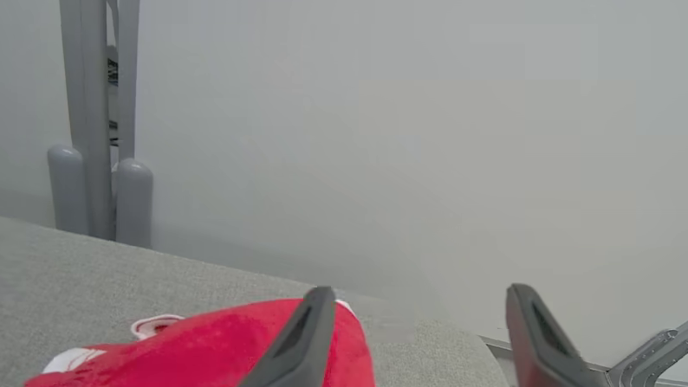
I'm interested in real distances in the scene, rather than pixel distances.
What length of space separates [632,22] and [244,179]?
0.40 metres

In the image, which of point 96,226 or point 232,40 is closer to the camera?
point 232,40

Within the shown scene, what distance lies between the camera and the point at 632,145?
0.44m

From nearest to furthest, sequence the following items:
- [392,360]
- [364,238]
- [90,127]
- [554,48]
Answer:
[392,360] < [554,48] < [90,127] < [364,238]

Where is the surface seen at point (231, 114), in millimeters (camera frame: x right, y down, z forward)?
(-103, -71, 435)

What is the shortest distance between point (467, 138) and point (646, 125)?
0.648ft

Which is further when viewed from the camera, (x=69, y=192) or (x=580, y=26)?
(x=69, y=192)

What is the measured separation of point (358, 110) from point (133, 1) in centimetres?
19.5

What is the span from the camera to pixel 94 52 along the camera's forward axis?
417mm

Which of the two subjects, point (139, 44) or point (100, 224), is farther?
point (100, 224)

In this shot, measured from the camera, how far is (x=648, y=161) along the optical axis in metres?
0.45

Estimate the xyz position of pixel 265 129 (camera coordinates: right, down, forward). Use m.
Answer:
(-0.074, -0.060, 0.440)

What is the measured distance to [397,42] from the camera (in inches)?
15.03

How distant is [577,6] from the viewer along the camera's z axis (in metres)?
0.36

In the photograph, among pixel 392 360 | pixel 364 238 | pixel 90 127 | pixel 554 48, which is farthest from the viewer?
pixel 364 238

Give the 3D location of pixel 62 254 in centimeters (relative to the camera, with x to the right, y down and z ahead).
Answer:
(-19.6, 4.4, 32.6)

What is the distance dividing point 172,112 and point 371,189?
0.20 metres

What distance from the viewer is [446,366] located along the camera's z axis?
0.34m

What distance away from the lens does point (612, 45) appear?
0.38 metres

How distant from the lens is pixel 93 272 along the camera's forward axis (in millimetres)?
318

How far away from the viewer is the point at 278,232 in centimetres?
50.9

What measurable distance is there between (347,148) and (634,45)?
28.8cm

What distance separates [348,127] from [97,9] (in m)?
0.22
